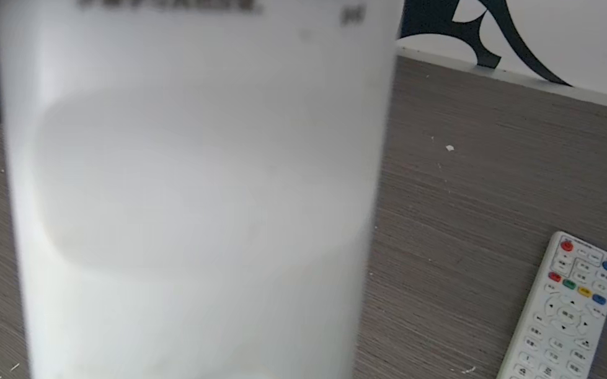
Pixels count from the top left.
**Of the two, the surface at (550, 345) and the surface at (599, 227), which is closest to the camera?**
the surface at (550, 345)

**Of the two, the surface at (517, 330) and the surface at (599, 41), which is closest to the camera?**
the surface at (517, 330)

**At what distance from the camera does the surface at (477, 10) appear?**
21.2 inches

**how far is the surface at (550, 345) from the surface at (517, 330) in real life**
0.9 inches

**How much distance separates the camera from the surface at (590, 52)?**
21.2 inches

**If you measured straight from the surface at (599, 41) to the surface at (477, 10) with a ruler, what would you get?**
4.7 inches

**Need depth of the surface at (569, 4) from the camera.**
19.9 inches

